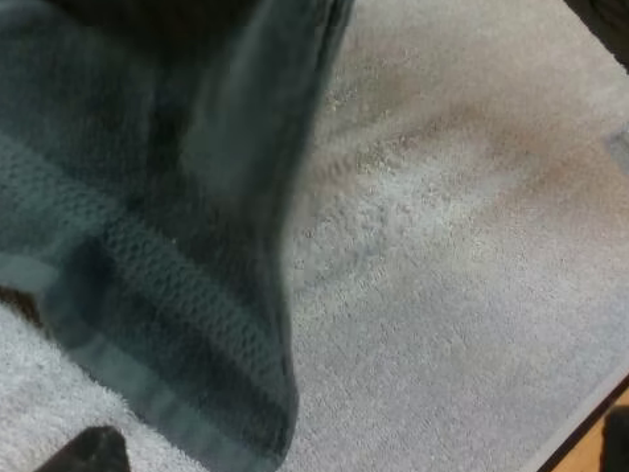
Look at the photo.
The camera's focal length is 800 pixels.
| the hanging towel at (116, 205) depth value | 38.6 centimetres. |
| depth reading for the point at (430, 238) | 46.7 centimetres. |
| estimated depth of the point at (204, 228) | 39.5 centimetres. |
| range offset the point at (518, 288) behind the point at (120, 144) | 7.8 centimetres. |
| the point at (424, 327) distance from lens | 43.2 centimetres. |
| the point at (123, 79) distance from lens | 40.1 centimetres. |
